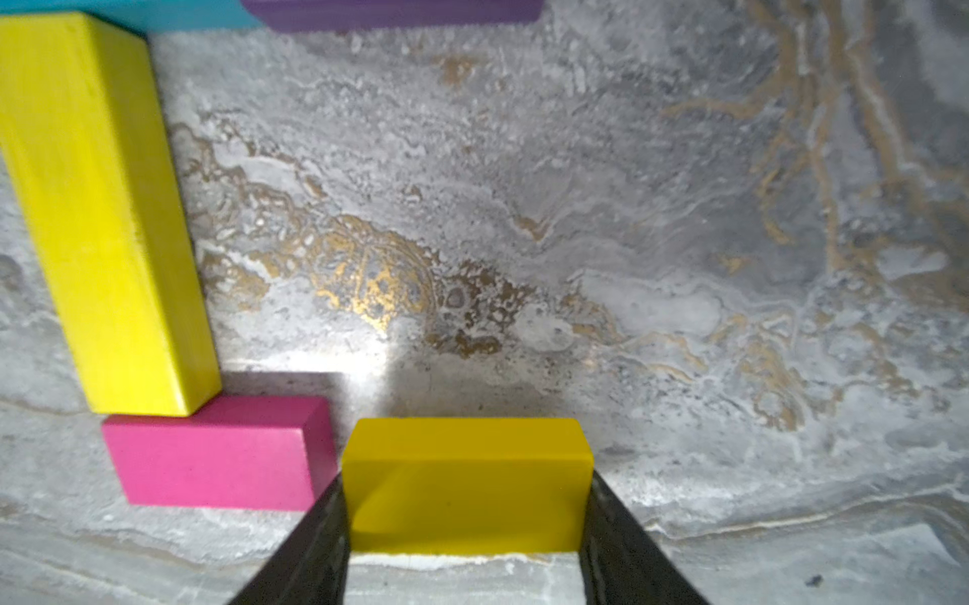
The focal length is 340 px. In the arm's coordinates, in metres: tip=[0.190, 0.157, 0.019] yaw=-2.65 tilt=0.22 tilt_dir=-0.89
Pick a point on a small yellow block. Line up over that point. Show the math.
Small yellow block: at (466, 482)
Spot straight below the gripper: (472, 489)
Gap right in the picture ≈ -0.002 m
Gap up in the picture ≈ 0.011 m
Picture right, in the arm's axes = (cos(yaw), sin(yaw)) = (cos(-2.65), sin(-2.65)) = (-0.882, -0.472)
Picture up, in the arm's axes = (-sin(yaw), cos(yaw)) = (0.472, -0.882)
Move = gap right · picture right + gap up · picture up = -0.002 · (-0.882, -0.472) + 0.011 · (0.472, -0.882) = (0.007, -0.009) m
Target = tip + move = (0.190, 0.157) + (0.007, -0.009) = (0.197, 0.148) m
Length of the move = √(0.007² + (-0.009)²) = 0.011 m
Lined up before moving (within 0.02 m)? 0.011 < 0.02, so yes
